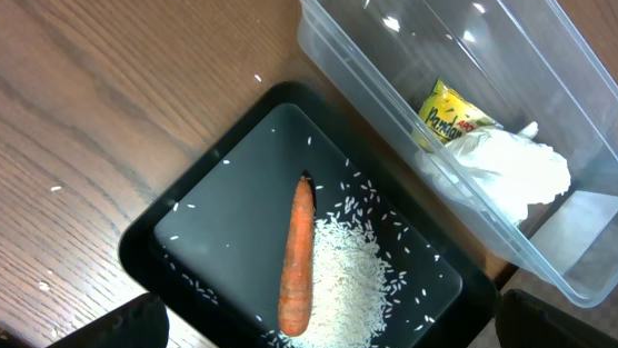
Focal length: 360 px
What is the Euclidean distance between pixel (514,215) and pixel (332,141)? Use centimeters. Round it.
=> 17 centimeters
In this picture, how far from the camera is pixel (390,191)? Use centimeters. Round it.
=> 32 centimeters
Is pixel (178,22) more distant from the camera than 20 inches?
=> no
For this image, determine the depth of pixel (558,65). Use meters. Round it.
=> 0.27 meters
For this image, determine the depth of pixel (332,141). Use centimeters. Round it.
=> 31 centimeters
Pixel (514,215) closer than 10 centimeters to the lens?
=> no
